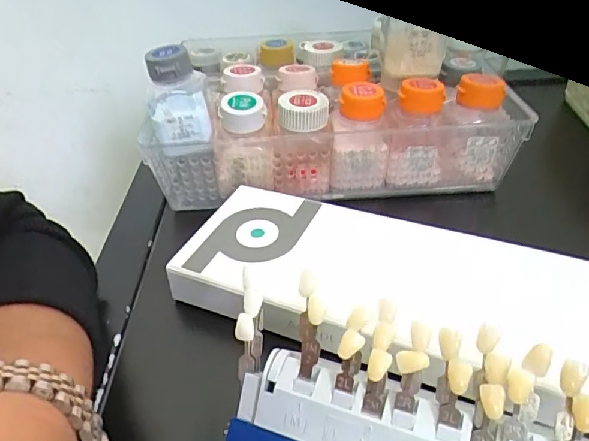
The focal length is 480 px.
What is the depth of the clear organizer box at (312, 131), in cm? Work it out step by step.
Edges: (138, 141), (538, 116)
Physical span ≈ 29.5 cm
Span in pixels = sqrt((538 - 138)^2 + (141 - 116)^2) = 401 px
Distance = focal length * physical span / span in pixels = 480 * 29.5 / 401 = 35.3 cm
